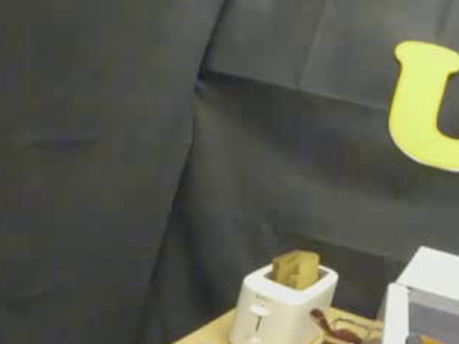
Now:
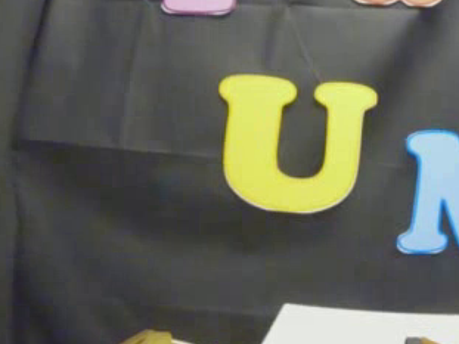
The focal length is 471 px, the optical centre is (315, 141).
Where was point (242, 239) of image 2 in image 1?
[393, 186]
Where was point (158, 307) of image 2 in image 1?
[302, 236]
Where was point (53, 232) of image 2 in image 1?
[222, 156]
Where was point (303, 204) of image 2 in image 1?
[453, 162]
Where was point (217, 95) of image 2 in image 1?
[393, 56]
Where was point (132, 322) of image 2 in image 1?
[276, 246]
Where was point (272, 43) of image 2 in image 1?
[445, 18]
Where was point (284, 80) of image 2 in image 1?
[452, 51]
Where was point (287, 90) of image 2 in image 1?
[454, 61]
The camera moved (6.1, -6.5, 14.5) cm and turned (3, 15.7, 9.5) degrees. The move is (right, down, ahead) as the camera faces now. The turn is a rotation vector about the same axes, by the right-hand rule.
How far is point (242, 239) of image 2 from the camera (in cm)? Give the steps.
Match in image 1: (393, 186)
Lens distortion: too large to triangulate
Depth ≈ 99.8 cm
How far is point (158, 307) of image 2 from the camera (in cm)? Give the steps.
Match in image 1: (302, 236)
Lens distortion: too large to triangulate
Depth ≈ 94.6 cm
